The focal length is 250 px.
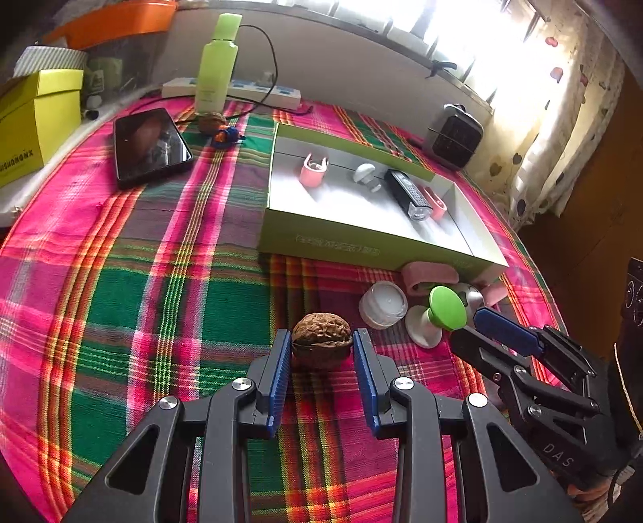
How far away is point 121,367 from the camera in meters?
0.087

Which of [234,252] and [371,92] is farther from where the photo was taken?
[371,92]

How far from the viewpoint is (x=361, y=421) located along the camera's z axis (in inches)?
4.46

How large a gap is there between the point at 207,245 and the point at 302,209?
81mm

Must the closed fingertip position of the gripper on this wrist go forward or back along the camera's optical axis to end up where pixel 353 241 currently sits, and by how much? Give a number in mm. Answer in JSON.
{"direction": "forward", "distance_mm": 23}

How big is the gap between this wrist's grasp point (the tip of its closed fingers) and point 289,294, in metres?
0.033

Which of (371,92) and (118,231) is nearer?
(118,231)

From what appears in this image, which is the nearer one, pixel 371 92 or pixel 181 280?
pixel 181 280

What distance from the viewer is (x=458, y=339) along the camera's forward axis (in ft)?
0.402

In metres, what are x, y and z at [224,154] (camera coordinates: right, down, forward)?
(-0.096, -0.117, 0.211)

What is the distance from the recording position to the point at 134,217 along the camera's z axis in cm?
13.9

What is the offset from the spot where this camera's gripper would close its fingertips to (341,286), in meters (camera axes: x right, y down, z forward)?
(0.014, -0.026, 0.031)

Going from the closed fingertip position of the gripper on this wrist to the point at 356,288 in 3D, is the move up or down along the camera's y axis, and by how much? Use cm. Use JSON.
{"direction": "up", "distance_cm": 2.5}

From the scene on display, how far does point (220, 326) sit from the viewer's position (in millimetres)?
121

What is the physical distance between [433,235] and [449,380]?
153 millimetres

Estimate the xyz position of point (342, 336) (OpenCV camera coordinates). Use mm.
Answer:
(10, 29, 113)

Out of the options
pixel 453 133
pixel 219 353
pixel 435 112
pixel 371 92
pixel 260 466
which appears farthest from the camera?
pixel 435 112

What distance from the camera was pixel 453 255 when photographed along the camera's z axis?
0.573 ft

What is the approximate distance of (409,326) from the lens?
15.9cm

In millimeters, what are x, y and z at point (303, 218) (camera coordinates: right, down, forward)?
(-10, -31, 135)

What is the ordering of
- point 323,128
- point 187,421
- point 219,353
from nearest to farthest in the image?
point 187,421
point 219,353
point 323,128

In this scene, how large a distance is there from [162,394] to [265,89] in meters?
0.453

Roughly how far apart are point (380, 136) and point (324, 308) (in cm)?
40.5

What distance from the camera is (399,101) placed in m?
0.523

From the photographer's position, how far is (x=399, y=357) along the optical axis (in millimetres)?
144

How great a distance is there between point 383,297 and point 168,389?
0.129 meters

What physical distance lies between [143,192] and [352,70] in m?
0.565
